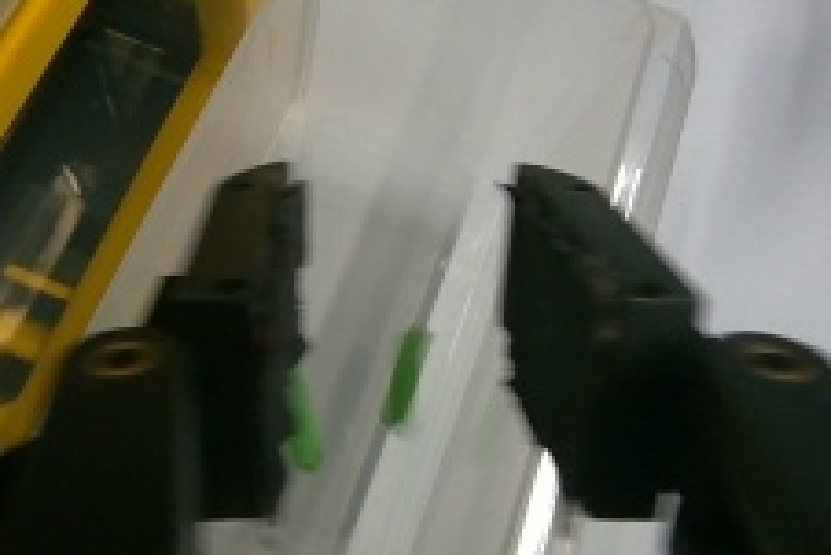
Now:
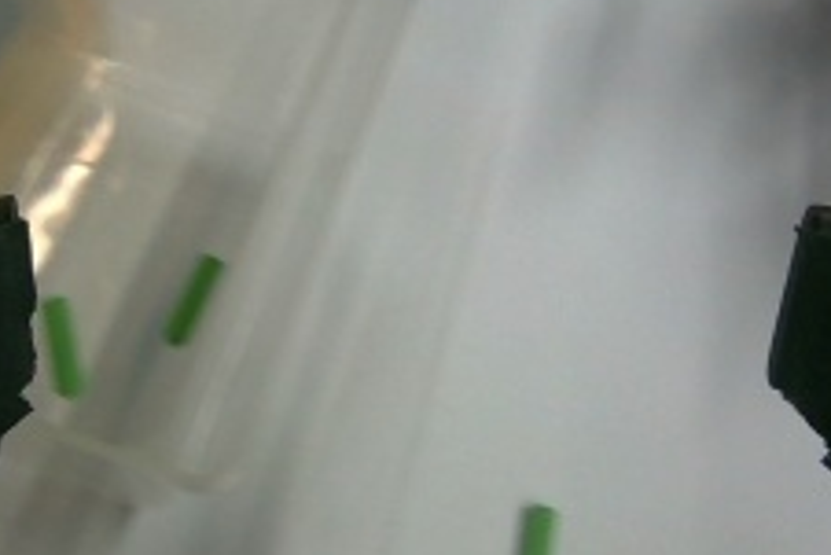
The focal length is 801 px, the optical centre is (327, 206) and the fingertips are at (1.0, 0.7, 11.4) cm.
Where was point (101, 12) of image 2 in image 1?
[307, 58]
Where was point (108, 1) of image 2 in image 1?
[313, 47]
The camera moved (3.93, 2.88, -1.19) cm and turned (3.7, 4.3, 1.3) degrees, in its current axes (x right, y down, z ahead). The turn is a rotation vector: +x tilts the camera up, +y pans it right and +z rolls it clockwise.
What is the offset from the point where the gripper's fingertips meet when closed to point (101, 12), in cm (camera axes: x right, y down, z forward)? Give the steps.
Same point in image 1: (307, 58)
Lens distortion: small
With the camera's turn undone = (307, 58) rotated by (-3.7, -4.3, -1.3) degrees = (244, 112)
Disparity in x = 244 - 101 = 143 px
Pixels from centre = 244 - 327 = -83 px
Depth = (focal length * move right - pixels from centre * move ahead) / disparity = (801 * 3.93 - (-83) * (-1.19)) / 143 = (3147.93 - 98.77) / 143 = 3049.16 / 143 = 21.3 cm
Right of the camera = (x - centre x) * depth / focal length = (101 - 327) * 21.3 / 801 = -6.0 cm
Down from the camera = (y - centre y) * depth / focal length = (12 - 206) * 21.3 / 801 = -5.2 cm
Offset = (right, down, depth) - fingertips = (-6.0, -5.2, 21.3) - (1.0, 0.7, 11.4) = (-7.0, -5.9, 9.9) cm
Between the fingers? no
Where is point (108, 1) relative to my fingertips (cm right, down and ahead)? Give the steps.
Same point in image 1: (313, 47)
Lens distortion: small
With the camera's turn undone = (313, 47) rotated by (-3.7, -4.3, -1.3) degrees = (250, 101)
Disparity in x = 250 - 108 = 142 px
Pixels from centre = 250 - 327 = -77 px
Depth = (focal length * move right - pixels from centre * move ahead) / disparity = (801 * 3.93 - (-77) * (-1.19)) / 142 = (3147.93 - 91.63) / 142 = 3056.3 / 142 = 21.5 cm
Right of the camera = (x - centre x) * depth / focal length = (108 - 327) * 21.5 / 801 = -5.9 cm
Down from the camera = (y - centre y) * depth / focal length = (1 - 206) * 21.5 / 801 = -5.5 cm
Offset = (right, down, depth) - fingertips = (-5.9, -5.5, 21.5) - (1.0, 0.7, 11.4) = (-6.9, -6.2, 10.1) cm
Between the fingers? no
